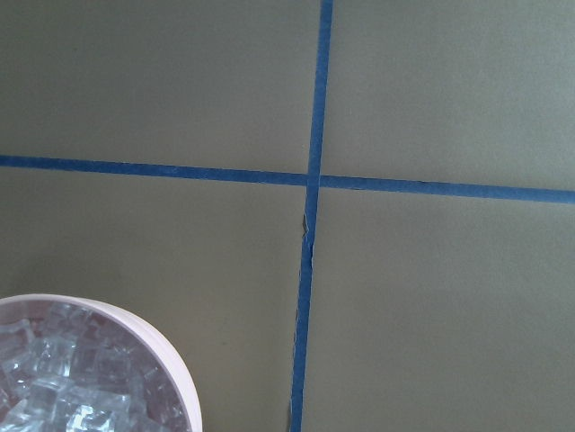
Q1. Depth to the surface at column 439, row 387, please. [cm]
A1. 33.1

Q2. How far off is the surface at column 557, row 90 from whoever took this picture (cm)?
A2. 33.6

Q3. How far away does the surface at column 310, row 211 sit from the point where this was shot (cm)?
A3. 34.6

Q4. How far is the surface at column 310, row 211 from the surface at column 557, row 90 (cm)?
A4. 22.3

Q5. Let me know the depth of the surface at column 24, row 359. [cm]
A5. 29.4

